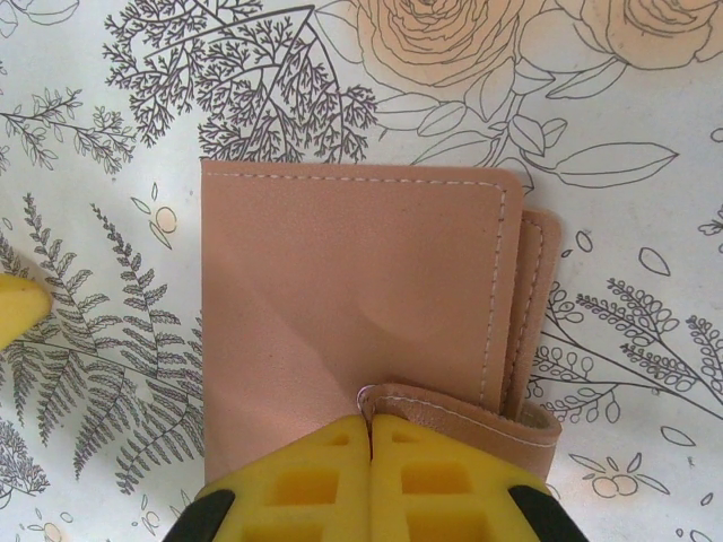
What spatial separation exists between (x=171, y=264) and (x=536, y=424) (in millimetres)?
104

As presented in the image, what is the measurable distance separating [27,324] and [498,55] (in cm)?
16.1

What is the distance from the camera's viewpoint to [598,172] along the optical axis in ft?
0.281

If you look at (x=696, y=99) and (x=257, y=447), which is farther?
(x=257, y=447)

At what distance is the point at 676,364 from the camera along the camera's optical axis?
3.43 inches

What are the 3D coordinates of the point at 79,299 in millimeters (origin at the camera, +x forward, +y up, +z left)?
(142, -9, 93)

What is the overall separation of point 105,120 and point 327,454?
0.368 feet

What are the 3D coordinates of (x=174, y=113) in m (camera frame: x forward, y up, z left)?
(0.116, 0.042, 0.050)

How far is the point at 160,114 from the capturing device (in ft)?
0.386

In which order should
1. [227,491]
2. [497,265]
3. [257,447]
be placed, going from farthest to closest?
[257,447] → [497,265] → [227,491]

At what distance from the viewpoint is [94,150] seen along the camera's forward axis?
12.8cm

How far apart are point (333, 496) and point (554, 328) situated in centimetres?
5.6

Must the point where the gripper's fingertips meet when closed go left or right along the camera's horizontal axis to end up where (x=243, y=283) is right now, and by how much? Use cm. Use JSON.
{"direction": "left", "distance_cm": 3.1}

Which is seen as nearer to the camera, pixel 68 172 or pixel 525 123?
pixel 525 123

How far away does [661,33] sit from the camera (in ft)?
0.256

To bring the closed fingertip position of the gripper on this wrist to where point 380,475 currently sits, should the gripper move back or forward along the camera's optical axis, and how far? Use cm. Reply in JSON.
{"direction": "back", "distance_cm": 2.6}

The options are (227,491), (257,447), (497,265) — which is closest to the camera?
(227,491)

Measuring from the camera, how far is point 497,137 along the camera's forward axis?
9.1 centimetres

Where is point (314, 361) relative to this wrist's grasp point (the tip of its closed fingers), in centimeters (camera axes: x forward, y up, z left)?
(1.1, 1.4, 1.3)

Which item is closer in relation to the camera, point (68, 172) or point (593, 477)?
point (593, 477)

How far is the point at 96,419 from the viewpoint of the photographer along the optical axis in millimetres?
151

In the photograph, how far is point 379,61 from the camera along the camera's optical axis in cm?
9.6

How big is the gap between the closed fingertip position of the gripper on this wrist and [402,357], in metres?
0.018

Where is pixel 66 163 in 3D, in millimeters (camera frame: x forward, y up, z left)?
(133, 33, 91)

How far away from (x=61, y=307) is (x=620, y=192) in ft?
0.542

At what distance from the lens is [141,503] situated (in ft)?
0.496

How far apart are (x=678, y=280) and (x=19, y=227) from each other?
187 mm
